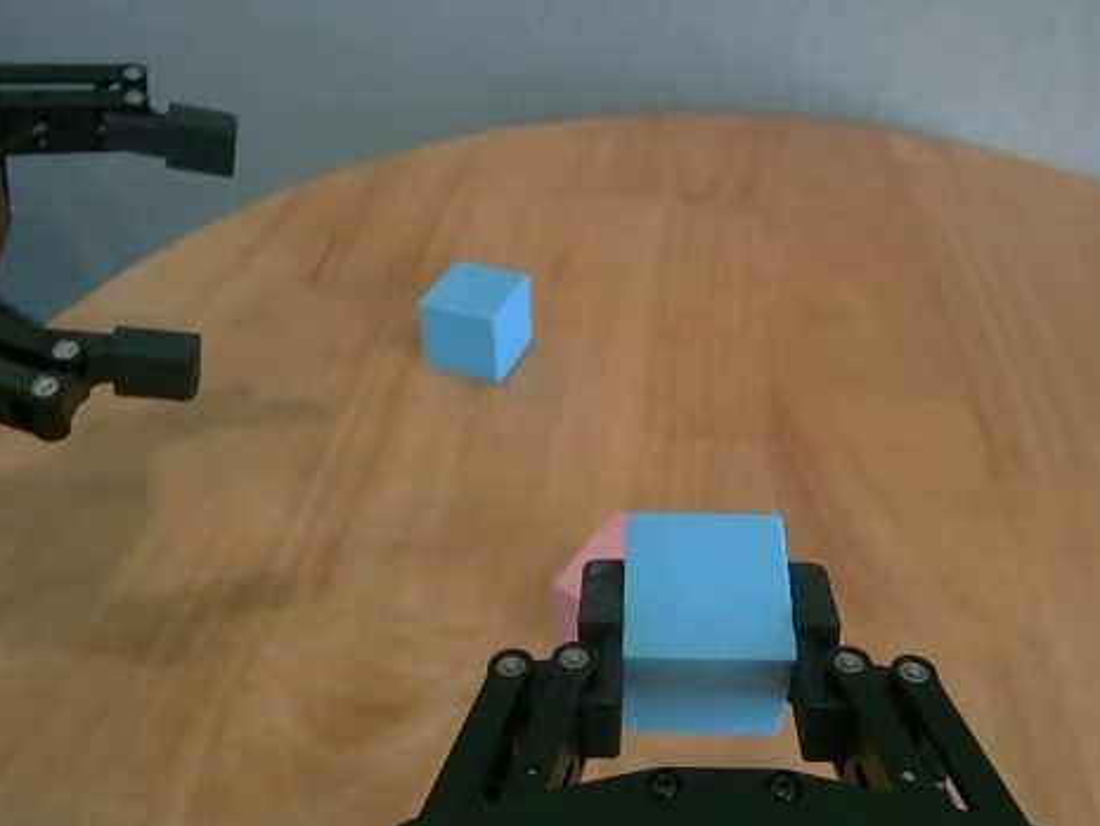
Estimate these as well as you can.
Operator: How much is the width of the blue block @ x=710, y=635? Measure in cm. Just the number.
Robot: 2.7
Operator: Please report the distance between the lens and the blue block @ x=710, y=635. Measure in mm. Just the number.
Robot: 152
